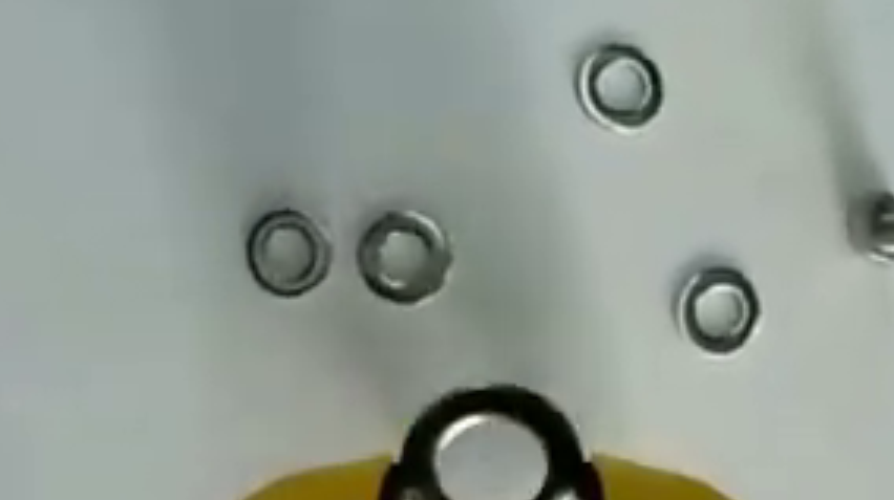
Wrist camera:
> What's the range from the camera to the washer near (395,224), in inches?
5.5
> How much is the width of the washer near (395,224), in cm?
2.0
